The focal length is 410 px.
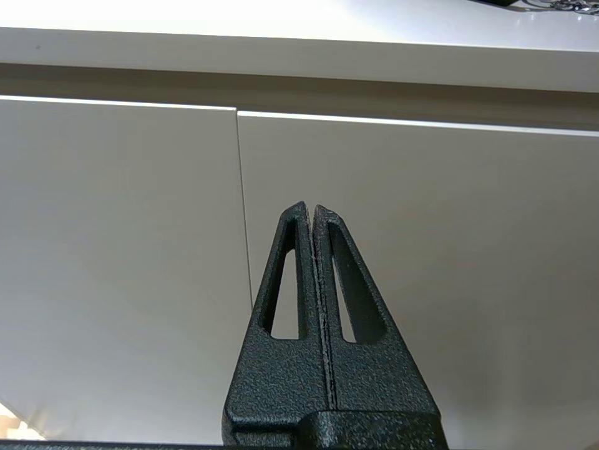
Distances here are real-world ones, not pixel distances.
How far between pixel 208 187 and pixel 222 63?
0.105m

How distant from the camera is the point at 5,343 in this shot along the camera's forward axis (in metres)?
0.561

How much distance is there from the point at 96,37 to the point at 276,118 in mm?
129

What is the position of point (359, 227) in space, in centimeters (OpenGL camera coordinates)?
(5.1, -0.2, -35.3)

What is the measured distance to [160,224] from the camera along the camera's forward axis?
36.8 centimetres

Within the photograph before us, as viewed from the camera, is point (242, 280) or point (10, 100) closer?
point (10, 100)

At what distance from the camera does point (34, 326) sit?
20.44 inches

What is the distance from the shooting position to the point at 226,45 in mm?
256

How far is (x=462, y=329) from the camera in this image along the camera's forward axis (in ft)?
1.475

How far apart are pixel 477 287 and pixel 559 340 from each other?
141 millimetres

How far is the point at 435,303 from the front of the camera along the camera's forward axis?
0.422 m

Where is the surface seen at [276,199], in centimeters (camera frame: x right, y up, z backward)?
(-1.9, 2.1, -33.7)

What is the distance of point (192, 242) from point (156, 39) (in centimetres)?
18.6

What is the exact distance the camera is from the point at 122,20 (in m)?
0.263

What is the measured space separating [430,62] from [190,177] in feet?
0.636

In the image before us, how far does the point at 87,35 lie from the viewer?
257 millimetres

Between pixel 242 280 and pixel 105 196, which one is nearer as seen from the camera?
pixel 105 196

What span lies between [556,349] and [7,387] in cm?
84.9

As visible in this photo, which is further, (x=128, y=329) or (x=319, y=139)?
(x=128, y=329)

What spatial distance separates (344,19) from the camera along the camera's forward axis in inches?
10.61

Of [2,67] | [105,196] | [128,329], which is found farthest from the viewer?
[128,329]

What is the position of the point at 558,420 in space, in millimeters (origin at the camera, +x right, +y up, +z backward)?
(375, -283, -598)

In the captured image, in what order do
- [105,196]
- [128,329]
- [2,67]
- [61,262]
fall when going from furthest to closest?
1. [128,329]
2. [61,262]
3. [105,196]
4. [2,67]
